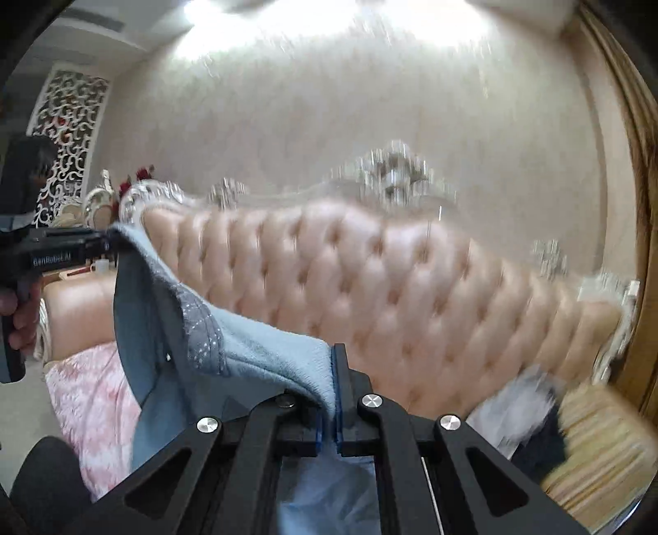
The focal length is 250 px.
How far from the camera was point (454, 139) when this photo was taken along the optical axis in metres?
0.782

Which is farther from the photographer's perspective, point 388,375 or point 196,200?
point 196,200

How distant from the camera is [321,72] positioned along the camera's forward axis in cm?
84.1

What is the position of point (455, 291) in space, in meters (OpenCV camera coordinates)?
(0.371, 0.022, 0.666)

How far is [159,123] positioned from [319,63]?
1029 mm

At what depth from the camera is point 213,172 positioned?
1.051 meters

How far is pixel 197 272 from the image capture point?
88.6 cm

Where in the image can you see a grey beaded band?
(201, 329)

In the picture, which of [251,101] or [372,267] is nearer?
[372,267]

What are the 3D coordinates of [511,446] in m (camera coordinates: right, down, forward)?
(0.459, 0.400, 0.405)

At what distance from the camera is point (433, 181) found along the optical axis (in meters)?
0.801

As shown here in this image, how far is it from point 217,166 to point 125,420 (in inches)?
42.81

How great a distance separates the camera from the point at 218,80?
37.28 inches

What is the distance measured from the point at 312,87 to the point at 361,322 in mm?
982

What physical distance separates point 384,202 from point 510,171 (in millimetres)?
561

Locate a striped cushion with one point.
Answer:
(596, 445)

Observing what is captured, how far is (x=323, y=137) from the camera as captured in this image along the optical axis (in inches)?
35.59

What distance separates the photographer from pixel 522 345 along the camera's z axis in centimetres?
60.8
